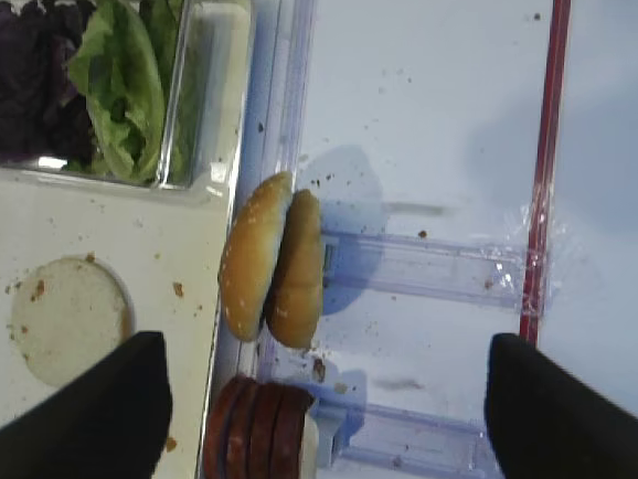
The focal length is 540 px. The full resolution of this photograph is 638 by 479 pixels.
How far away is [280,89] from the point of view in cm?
37.1

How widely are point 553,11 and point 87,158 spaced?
0.329 meters

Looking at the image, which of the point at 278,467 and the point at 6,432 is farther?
the point at 278,467

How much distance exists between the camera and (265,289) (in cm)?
26.5

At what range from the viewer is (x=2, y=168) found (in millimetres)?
419

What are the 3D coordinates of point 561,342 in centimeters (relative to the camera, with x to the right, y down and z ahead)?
(14.6, 6.2, 32.7)

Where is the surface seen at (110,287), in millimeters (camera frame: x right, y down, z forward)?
(-146, 34, 384)

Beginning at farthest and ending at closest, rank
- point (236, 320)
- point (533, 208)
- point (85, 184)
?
point (85, 184) > point (533, 208) > point (236, 320)

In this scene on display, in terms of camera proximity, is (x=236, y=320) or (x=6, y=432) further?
(x=236, y=320)

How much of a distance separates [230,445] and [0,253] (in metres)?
0.245

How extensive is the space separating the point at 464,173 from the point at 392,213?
0.052m

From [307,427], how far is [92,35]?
0.264 metres

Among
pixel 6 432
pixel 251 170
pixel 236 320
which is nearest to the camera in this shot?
pixel 6 432

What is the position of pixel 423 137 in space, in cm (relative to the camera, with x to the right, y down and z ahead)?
(6.8, -6.7, 34.9)

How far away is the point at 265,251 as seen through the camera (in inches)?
10.27

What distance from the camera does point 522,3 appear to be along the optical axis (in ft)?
1.103

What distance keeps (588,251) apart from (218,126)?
0.255 metres

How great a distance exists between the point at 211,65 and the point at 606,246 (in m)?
0.284

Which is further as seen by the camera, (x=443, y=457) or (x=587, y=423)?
(x=443, y=457)

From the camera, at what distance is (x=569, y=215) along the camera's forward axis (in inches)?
12.88

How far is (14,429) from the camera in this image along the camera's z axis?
0.081 metres

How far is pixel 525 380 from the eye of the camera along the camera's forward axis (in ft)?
0.320

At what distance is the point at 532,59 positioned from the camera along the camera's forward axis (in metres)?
0.334
